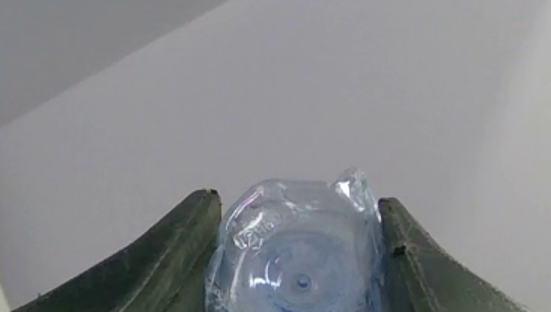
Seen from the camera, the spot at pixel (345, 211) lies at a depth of 12.3 cm.
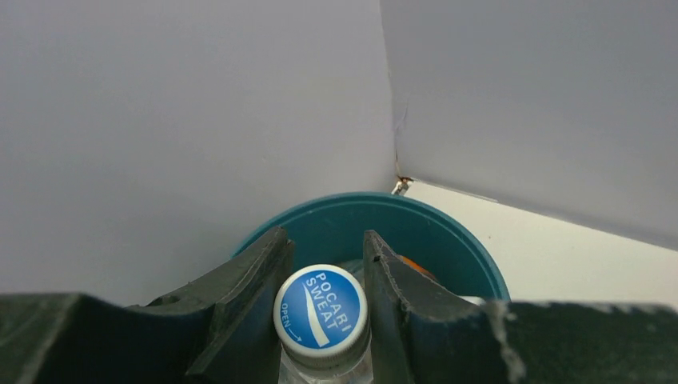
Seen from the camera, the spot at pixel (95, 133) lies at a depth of 26.4 cm.
